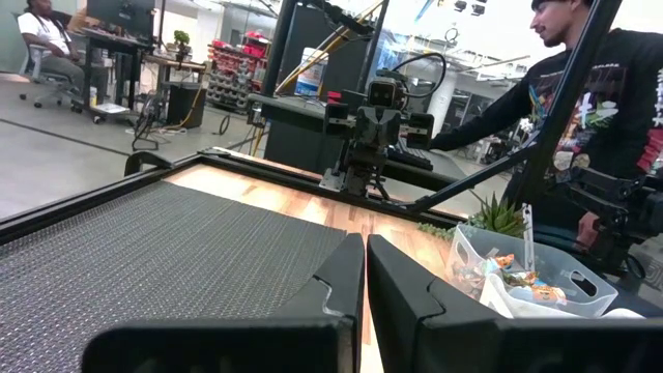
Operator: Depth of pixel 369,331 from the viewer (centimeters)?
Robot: Estimated at 33.3 centimeters.
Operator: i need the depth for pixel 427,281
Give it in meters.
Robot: Approximately 0.072 meters.
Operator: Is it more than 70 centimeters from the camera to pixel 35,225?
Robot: no
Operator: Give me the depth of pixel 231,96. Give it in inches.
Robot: It's about 152.5 inches away.
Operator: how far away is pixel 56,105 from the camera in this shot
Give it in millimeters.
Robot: Depth: 3290 millimeters.
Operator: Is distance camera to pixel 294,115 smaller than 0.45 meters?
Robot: no
